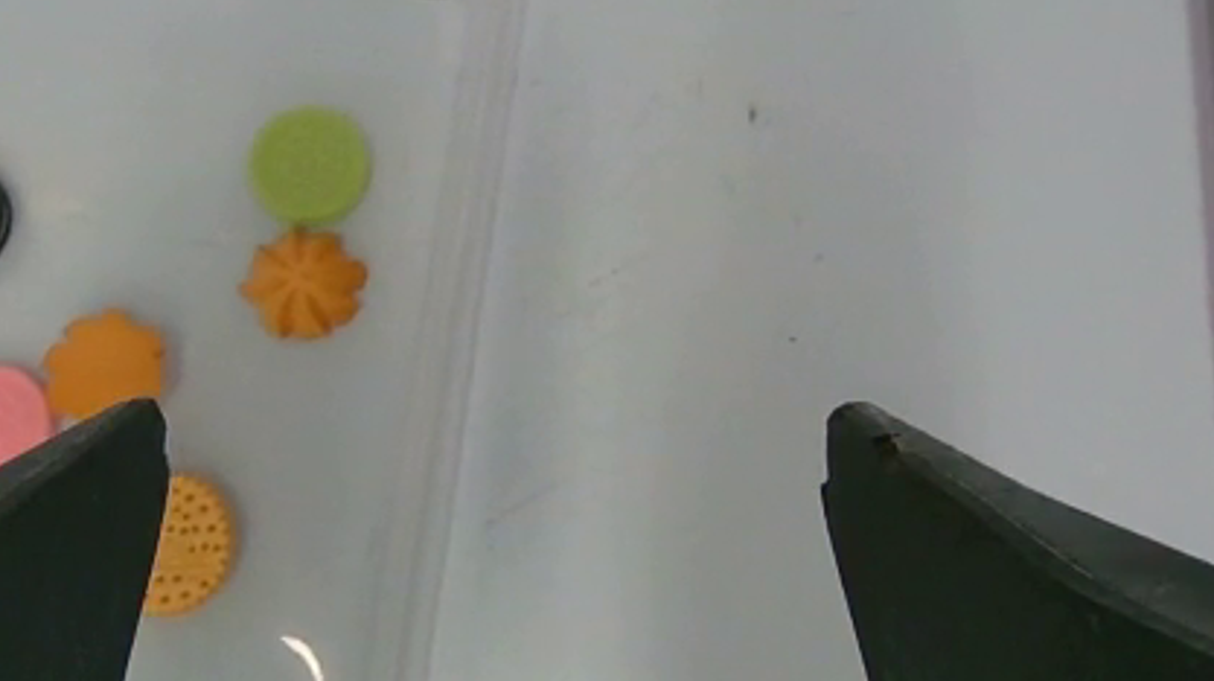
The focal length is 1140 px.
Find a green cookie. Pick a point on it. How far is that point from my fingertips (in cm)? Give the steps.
Where the fingertips would meet: at (490, 427), depth: about 14.9 cm
Green cookie: at (307, 164), depth: about 42.3 cm
Ahead = object depth - fingertip depth = 42.3 - 14.9 = 27.4 cm
Right of the fingertips: about -7.0 cm
Down from the fingertips: about -6.6 cm
Total distance = sqrt(ahead^2 + right^2 + down^2) = sqrt(27.4^2 + (-7.0)^2 + (-6.6)^2) = 29.0 cm
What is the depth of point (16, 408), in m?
0.399
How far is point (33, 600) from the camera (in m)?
0.109
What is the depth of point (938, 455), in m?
0.120
